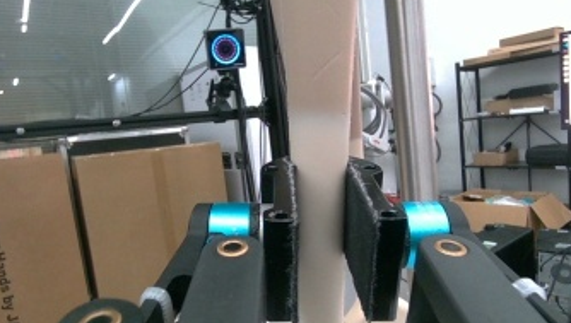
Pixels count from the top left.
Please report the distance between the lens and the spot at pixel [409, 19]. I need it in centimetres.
18.2
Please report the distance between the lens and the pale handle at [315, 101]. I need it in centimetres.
9.0
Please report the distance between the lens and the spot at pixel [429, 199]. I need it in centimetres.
18.9
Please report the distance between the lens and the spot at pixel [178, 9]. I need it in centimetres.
297.7
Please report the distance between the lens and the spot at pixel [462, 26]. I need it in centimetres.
299.6
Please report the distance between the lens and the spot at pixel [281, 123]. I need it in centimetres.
146.0
